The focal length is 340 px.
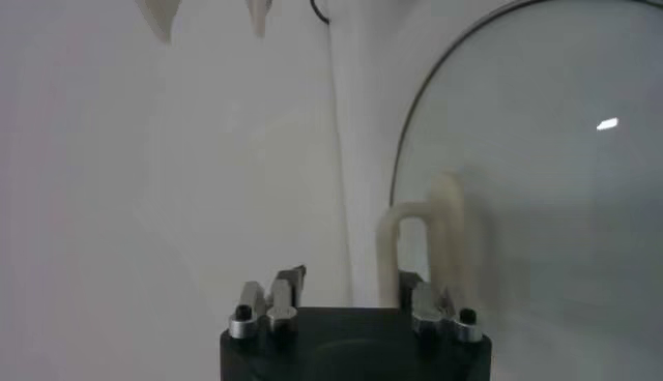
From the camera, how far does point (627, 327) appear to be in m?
0.135

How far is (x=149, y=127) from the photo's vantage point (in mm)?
489

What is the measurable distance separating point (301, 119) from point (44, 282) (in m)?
0.418

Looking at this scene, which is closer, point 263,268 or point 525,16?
point 525,16

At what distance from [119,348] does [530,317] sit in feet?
1.659

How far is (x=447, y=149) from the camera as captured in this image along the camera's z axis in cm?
24.2

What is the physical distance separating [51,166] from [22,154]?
38 millimetres

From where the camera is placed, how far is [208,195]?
497 mm

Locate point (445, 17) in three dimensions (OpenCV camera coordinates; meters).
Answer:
(0.075, -0.116, 0.225)

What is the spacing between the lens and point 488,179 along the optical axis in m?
0.203

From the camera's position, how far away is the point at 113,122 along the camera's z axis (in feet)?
1.576

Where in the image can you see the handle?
(388, 253)

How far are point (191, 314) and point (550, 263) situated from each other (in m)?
0.460

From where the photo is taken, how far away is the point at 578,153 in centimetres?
14.7

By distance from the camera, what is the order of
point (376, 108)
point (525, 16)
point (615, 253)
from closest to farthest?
point (615, 253)
point (525, 16)
point (376, 108)

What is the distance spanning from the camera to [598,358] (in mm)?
147

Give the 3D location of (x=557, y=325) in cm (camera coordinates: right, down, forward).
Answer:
(11.0, 6.5, 16.5)

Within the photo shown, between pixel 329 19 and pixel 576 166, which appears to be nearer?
pixel 576 166
